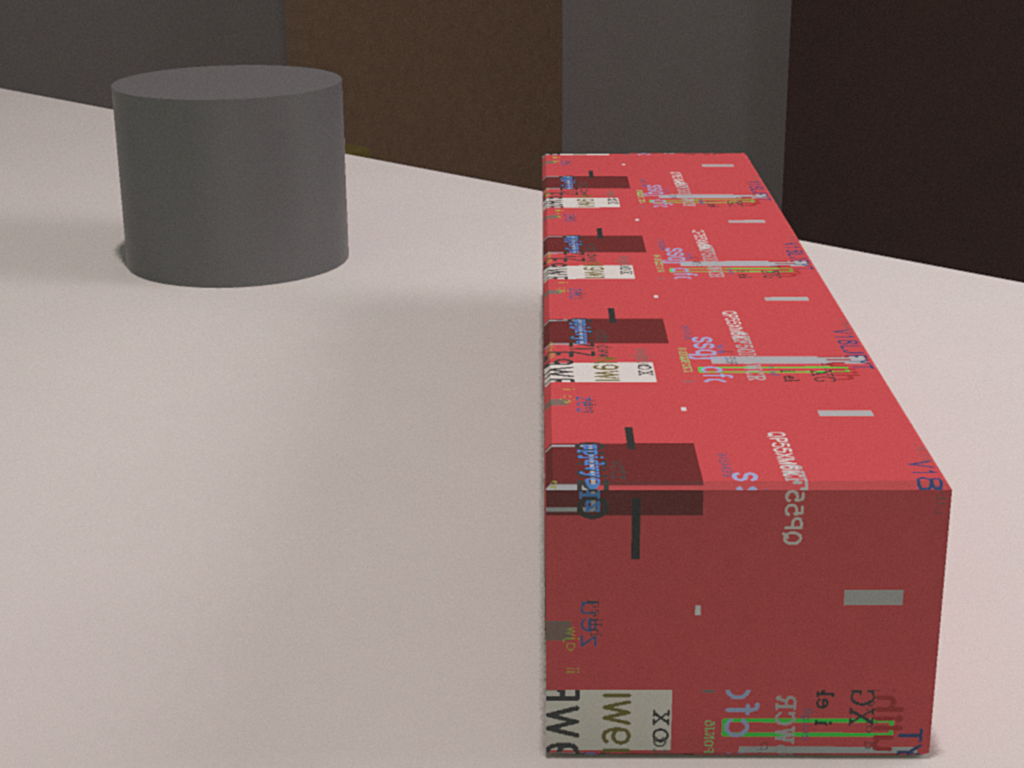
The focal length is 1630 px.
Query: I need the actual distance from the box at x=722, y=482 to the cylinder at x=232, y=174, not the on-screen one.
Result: approx. 23.1 cm
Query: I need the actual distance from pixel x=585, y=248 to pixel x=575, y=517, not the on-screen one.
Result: approx. 10.8 cm
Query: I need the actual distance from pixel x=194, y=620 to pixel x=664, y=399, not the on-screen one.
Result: approx. 7.5 cm
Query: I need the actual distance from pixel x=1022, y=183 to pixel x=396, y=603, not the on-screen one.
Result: approx. 241.5 cm
